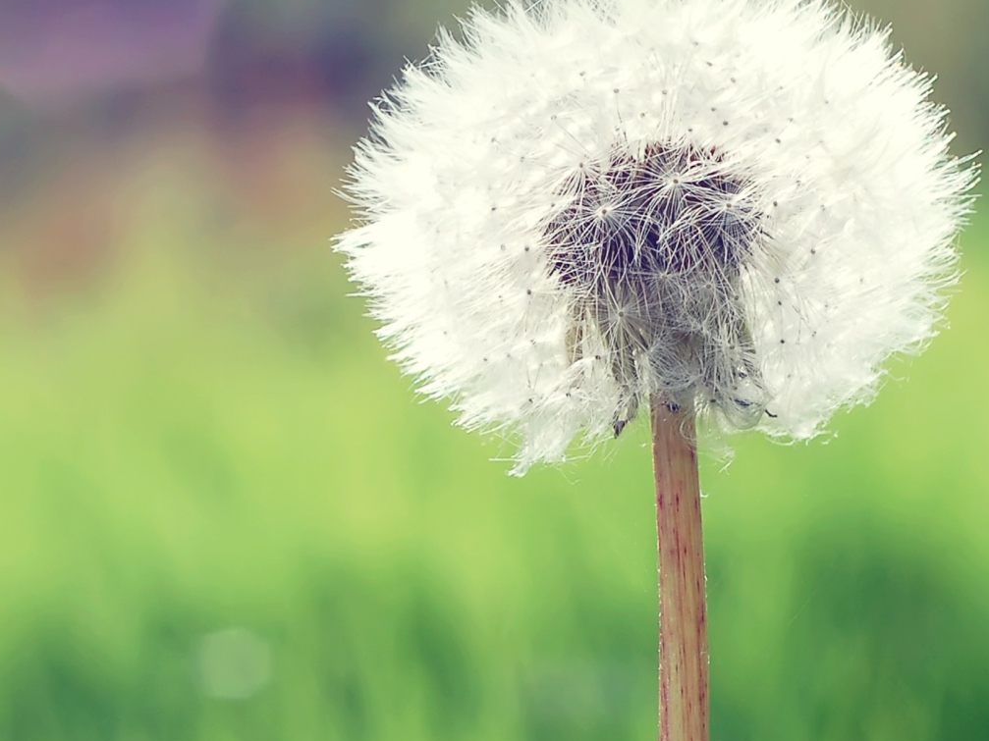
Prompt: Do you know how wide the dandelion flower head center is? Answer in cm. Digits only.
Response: 1.3

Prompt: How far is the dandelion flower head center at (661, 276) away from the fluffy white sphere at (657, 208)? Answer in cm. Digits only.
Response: 0.5

